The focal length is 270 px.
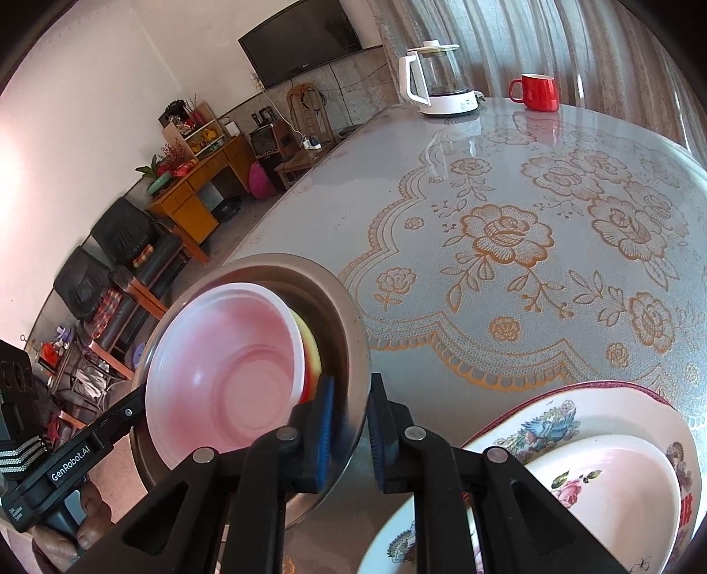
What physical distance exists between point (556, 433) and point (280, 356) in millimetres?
155

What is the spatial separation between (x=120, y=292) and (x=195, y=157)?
1.525 m

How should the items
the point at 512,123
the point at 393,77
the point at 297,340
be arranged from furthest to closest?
1. the point at 393,77
2. the point at 512,123
3. the point at 297,340

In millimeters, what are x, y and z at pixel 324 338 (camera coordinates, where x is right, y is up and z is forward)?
(-12, -15, 139)

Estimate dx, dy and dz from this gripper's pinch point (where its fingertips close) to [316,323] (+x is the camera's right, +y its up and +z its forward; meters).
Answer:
(-0.018, 0.029, 0.016)

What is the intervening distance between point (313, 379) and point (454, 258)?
16.0 cm

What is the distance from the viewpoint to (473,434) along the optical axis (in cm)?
13.1

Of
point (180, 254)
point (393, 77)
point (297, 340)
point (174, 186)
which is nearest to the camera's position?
point (297, 340)

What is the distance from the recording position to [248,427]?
0.149 meters

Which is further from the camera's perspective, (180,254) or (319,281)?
(180,254)

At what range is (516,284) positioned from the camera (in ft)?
0.576

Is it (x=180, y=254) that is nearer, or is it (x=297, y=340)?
(x=297, y=340)

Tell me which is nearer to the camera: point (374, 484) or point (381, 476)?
point (381, 476)

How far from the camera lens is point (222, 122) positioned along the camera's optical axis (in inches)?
87.64

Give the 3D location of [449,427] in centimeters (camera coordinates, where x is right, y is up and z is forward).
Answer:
(5.9, -6.9, 13.9)

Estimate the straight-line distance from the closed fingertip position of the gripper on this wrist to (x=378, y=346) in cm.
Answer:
6.5

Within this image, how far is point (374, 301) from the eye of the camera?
216mm

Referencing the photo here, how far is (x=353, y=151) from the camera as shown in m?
0.447

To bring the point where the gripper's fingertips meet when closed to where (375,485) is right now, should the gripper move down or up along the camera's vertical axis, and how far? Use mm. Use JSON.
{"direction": "down", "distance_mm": 66}

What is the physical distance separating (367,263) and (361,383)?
155 millimetres

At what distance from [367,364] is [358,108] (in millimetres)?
2199

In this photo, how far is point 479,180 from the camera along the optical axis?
0.878 feet

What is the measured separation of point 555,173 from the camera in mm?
232

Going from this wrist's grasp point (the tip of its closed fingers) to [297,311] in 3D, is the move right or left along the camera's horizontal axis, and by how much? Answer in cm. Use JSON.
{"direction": "left", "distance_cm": 3.0}

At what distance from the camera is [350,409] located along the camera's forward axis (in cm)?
10.6

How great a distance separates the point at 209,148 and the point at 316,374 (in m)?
3.100

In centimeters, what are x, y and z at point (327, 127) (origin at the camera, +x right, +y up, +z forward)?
(-16.2, 145.3, 182.7)
